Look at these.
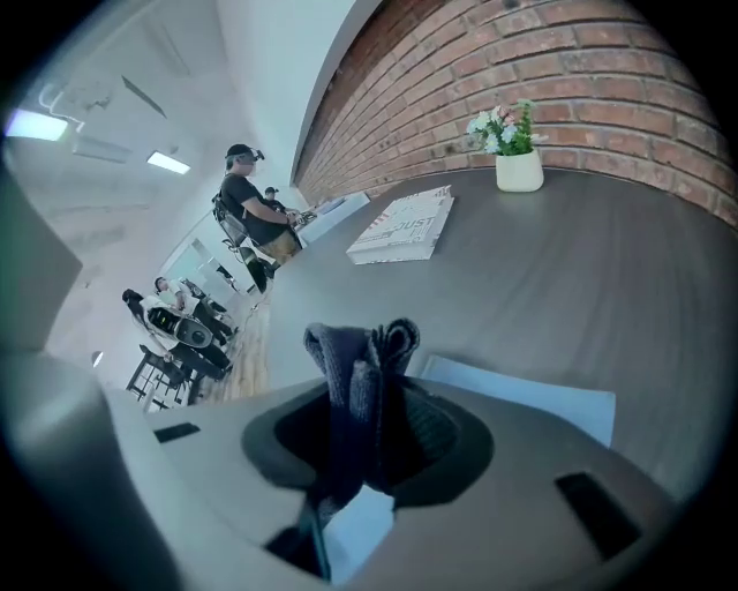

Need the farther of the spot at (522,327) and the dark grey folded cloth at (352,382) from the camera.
the spot at (522,327)

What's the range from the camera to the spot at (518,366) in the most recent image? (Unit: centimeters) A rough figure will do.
approx. 11 centimetres

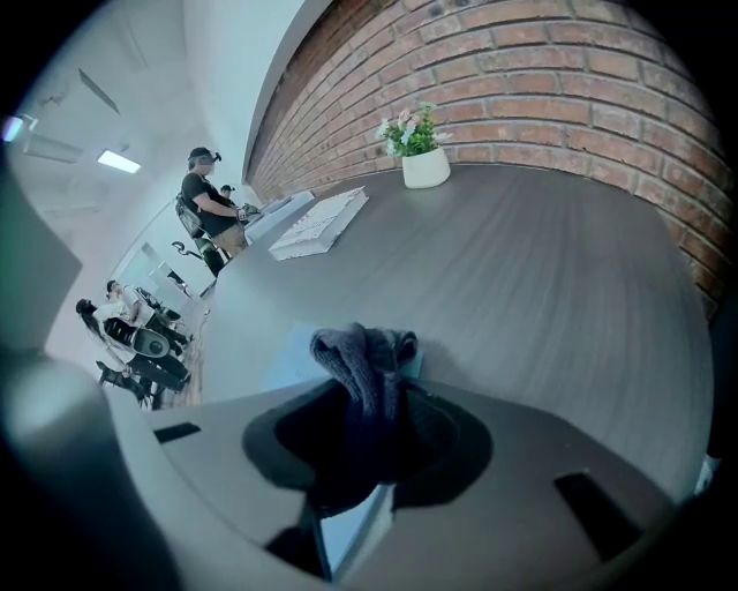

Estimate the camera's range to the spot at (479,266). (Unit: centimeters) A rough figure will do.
approx. 16 centimetres

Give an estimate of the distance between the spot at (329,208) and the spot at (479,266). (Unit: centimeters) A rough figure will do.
approx. 37 centimetres

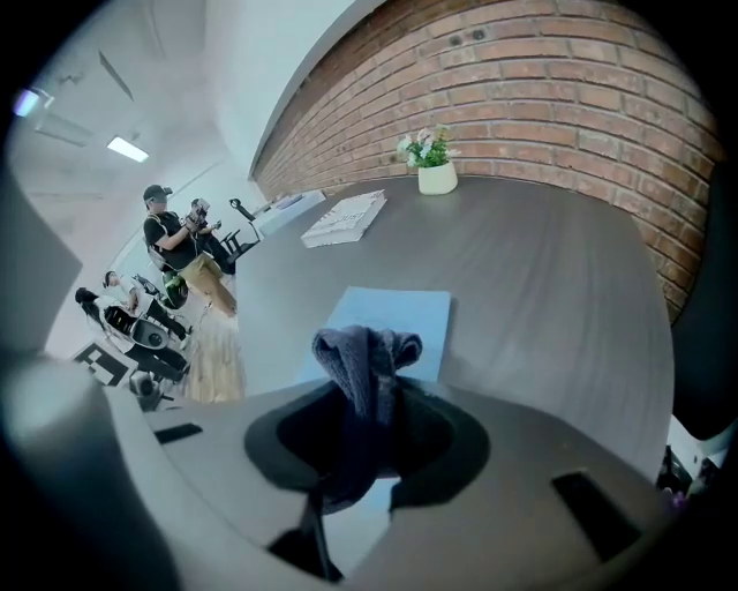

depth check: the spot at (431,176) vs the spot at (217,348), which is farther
the spot at (217,348)

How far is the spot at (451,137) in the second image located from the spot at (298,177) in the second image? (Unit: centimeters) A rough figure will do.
approx. 129 centimetres

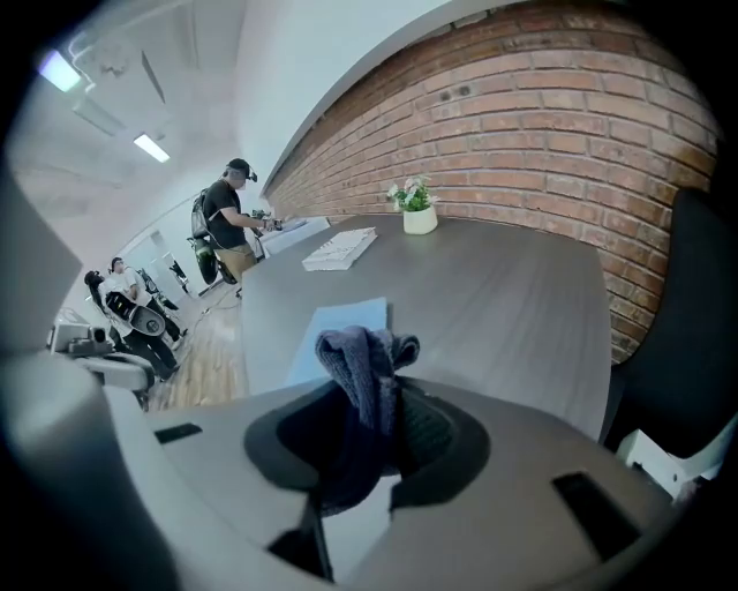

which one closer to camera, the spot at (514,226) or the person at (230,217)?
the spot at (514,226)

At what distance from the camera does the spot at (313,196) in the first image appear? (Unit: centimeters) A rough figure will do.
approx. 271 centimetres

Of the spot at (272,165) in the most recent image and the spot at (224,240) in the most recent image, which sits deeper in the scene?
the spot at (272,165) in the most recent image

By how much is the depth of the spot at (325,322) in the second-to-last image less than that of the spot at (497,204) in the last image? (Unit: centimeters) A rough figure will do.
22 centimetres

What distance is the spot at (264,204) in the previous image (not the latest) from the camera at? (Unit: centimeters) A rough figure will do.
approx. 319 centimetres

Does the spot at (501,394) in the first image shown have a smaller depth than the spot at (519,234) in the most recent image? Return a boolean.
true

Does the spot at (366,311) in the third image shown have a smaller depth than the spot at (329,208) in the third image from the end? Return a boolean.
true

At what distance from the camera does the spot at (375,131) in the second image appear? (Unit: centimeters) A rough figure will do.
approx. 52 centimetres

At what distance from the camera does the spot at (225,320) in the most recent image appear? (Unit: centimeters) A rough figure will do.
approx. 200 centimetres

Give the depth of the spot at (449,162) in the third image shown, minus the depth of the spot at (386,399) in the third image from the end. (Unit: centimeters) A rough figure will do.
31 centimetres

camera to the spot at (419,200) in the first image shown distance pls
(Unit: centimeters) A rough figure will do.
approx. 38 centimetres

